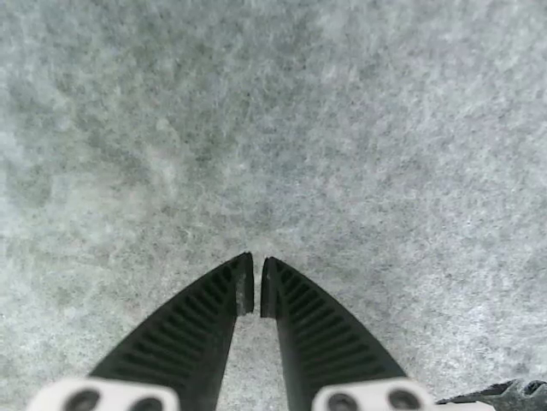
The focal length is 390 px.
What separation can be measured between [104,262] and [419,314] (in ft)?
0.461

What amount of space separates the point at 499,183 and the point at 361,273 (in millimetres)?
63

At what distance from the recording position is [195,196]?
0.503 ft

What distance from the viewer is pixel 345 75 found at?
0.131 metres

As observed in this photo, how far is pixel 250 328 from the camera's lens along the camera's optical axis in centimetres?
18.0

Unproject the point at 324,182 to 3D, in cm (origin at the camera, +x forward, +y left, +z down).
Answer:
(14.8, -2.1, -0.7)

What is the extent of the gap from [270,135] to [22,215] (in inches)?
4.35

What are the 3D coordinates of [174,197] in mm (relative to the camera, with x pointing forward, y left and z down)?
(154, 37, -1)

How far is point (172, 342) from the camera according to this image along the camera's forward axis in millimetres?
91

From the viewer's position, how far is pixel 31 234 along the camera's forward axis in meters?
0.167

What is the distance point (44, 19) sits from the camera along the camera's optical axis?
0.425ft

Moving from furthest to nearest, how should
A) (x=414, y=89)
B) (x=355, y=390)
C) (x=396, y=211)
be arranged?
1. (x=396, y=211)
2. (x=414, y=89)
3. (x=355, y=390)

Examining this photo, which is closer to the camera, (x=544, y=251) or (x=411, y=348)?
(x=544, y=251)

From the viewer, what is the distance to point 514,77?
0.128m

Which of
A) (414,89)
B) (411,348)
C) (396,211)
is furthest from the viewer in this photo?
(411,348)

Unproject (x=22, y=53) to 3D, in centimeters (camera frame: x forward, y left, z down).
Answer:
(13.5, 8.5, -5.1)

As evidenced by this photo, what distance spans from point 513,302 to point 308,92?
126mm

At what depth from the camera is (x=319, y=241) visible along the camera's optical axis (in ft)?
0.522

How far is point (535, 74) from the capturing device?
0.415ft

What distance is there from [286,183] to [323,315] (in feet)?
0.194

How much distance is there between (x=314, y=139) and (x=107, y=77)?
0.076m

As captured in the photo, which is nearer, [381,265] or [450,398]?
[381,265]

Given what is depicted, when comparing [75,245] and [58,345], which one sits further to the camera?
[58,345]
